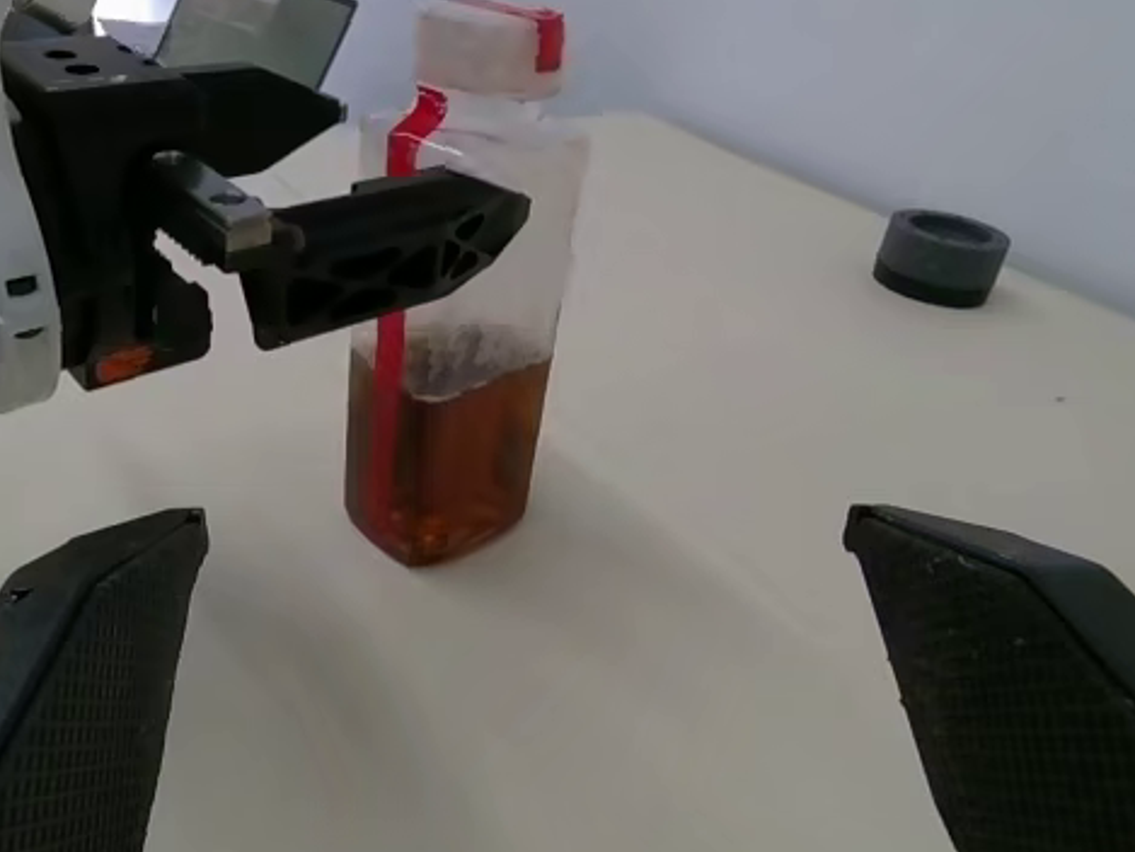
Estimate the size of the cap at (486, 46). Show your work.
True size ≈ 3.6 cm
Edges: (416, 38), (562, 56)
Apparent size = √((562 - 416)² + (56 - 38)²) = 147 px
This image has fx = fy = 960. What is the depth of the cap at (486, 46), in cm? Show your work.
Distance = focal length · true size / apparent size = 960 · 3.6 / 147 = 23.5 cm
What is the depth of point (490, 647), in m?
0.27
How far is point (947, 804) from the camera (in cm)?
8.4
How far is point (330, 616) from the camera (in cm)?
27.5
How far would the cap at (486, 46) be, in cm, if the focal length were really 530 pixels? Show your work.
Distance = focal length · true size / apparent size = 530 · 3.6 / 147 = 13.0 cm
